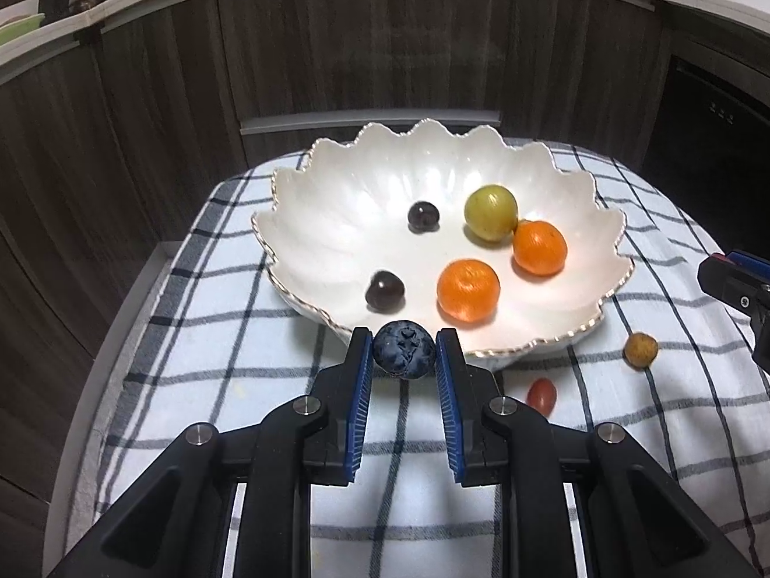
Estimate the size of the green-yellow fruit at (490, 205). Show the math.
Actual span ≈ 4.9 cm
Edge pixels: (490, 185), (490, 241)
Span in pixels = 241 − 185 = 56 px
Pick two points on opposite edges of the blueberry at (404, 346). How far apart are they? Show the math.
Actual span ≈ 2.0 cm
Edge pixels: (404, 320), (404, 378)
Span in pixels = 378 − 320 = 58 px
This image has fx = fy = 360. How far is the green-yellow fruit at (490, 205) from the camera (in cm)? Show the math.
Depth = focal length × actual span ÷ span in pixels = 360 × 4.9 ÷ 56 = 31.5 cm
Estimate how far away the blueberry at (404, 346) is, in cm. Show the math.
Depth = focal length × actual span ÷ span in pixels = 360 × 2.0 ÷ 58 = 12.4 cm
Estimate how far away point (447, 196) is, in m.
0.37
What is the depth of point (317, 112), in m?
0.73
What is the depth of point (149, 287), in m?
0.89
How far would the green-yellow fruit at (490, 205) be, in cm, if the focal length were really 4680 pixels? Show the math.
Depth = focal length × actual span ÷ span in pixels = 4680 × 4.9 ÷ 56 = 409.5 cm
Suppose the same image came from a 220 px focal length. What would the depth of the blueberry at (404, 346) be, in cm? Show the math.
Depth = focal length × actual span ÷ span in pixels = 220 × 2.0 ÷ 58 = 7.6 cm
